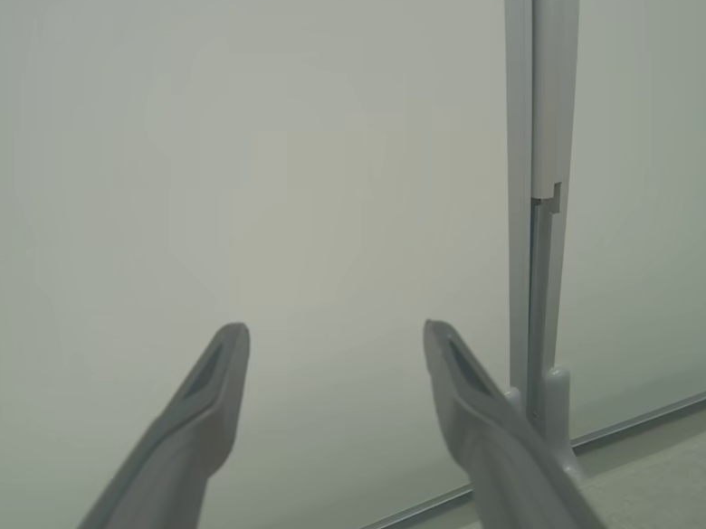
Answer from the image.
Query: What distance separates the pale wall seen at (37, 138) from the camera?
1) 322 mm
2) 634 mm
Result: 1)
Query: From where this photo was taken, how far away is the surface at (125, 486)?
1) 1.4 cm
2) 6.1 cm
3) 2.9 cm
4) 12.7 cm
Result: 2)
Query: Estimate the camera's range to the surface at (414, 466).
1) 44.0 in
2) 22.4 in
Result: 2)
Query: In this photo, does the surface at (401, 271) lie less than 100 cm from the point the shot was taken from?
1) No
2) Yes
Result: 2)
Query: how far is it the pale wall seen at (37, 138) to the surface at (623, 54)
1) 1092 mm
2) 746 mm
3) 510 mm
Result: 3)
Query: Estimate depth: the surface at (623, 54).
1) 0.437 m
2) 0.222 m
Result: 1)
